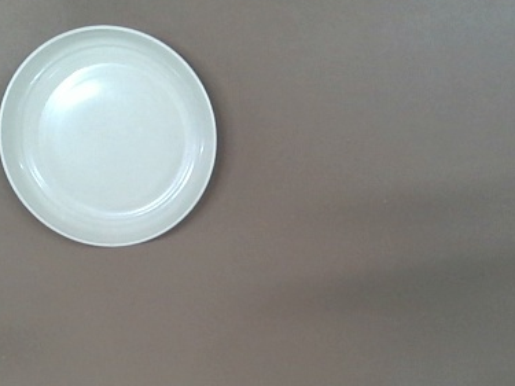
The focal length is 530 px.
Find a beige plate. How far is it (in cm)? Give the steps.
Location: (107, 138)
Edge pixels: (107, 26), (107, 246)
Apparent size = 246 - 26 = 220 px
Actual size ≈ 19.9 cm
Distance from the camera = focal length × actual size / apparent size = 530 × 19.9 / 220 = 47.9 cm
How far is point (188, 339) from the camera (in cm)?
56.6
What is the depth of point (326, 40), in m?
0.487
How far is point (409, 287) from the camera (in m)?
0.554
